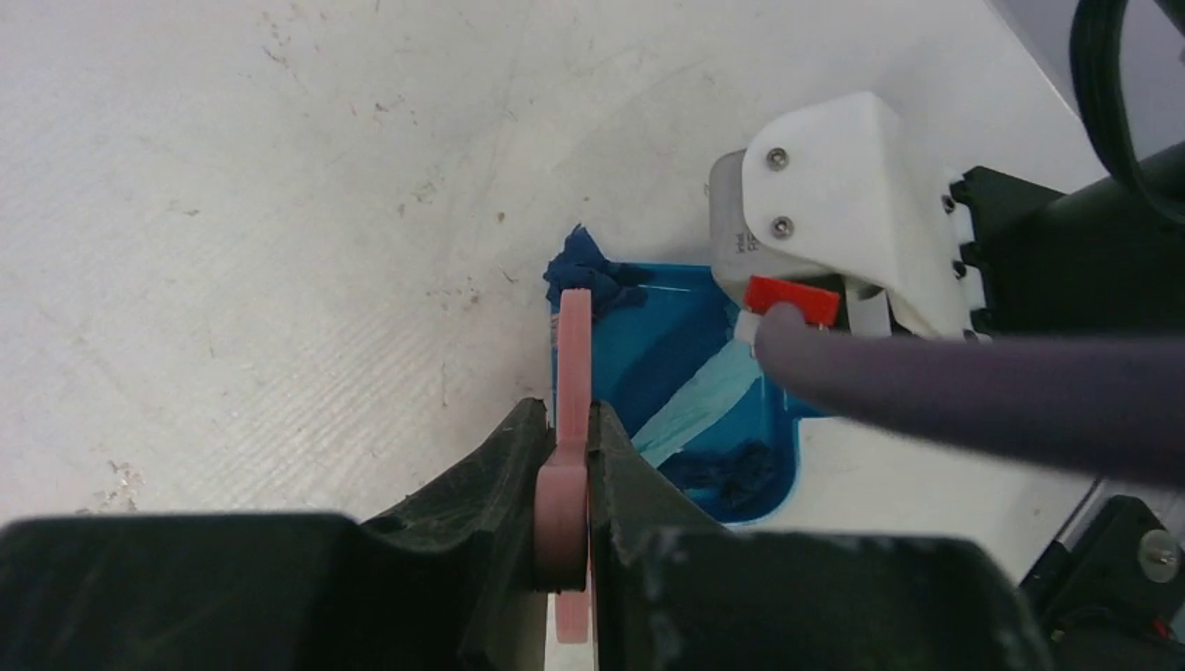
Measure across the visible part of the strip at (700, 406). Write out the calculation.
True size ~ 2.4 cm
Edge pixels: (682, 387), (716, 422)
Size in pixels = sqrt((716 - 682)**2 + (422 - 387)**2) = 49 px
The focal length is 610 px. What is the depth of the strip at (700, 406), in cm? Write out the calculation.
Depth = focal length * true size / size in pixels = 610 * 2.4 / 49 = 29.9 cm
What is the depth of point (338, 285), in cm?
26.8
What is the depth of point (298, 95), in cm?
27.0
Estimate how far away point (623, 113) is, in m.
0.303
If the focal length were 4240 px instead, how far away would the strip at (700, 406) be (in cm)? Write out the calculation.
Depth = focal length * true size / size in pixels = 4240 * 2.4 / 49 = 207.7 cm
